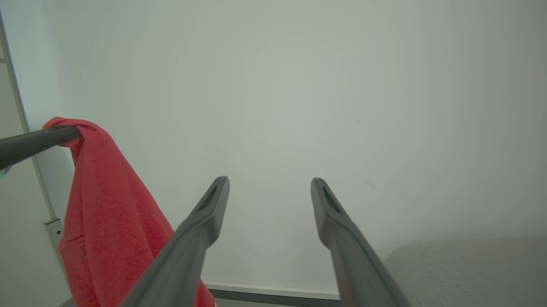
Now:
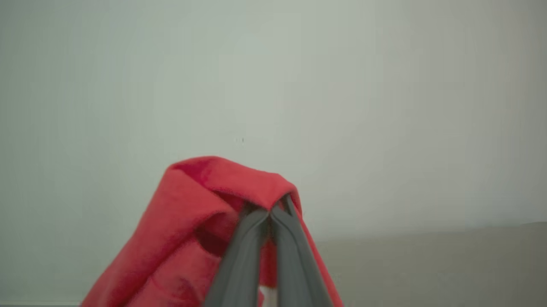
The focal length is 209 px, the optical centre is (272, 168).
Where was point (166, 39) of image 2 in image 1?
[276, 25]
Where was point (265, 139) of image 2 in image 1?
[382, 117]
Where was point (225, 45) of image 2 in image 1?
[337, 18]
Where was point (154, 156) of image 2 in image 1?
[265, 145]
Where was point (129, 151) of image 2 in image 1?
[243, 142]
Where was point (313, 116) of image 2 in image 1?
[445, 83]
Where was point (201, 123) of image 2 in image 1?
[311, 107]
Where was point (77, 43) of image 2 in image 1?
[197, 46]
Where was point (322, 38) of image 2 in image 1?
out of view
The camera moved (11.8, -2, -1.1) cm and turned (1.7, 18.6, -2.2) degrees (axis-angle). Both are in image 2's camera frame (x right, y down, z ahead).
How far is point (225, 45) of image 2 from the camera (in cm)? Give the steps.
Same point in image 1: (337, 18)
Lens distortion: small
Corrected for the turn = (337, 18) rotated by (-1.7, -18.6, 2.2) degrees = (272, 35)
Parallax in x = 272 - 225 = 47 px
Pixels from centre = 272 - 272 = 0 px
Depth = (focal length · move right - pixels from centre · move ahead) / parallax = (209 · 11.8 - 0 · (-1.1)) / 47 = (2466.2 - 0) / 47 = 2466.2 / 47 = 52.5 cm
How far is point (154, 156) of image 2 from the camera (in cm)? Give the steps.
Same point in image 1: (265, 145)
Lens distortion: small
Corrected for the turn = (265, 145) rotated by (-1.7, -18.6, 2.2) degrees = (195, 148)
Parallax in x = 195 - 154 = 41 px
Pixels from centre = 195 - 272 = -77 px
Depth = (focal length · move right - pixels from centre · move ahead) / parallax = (209 · 11.8 - (-77) · (-1.1)) / 41 = (2466.2 - 84.7) / 41 = 2381.5 / 41 = 58.1 cm
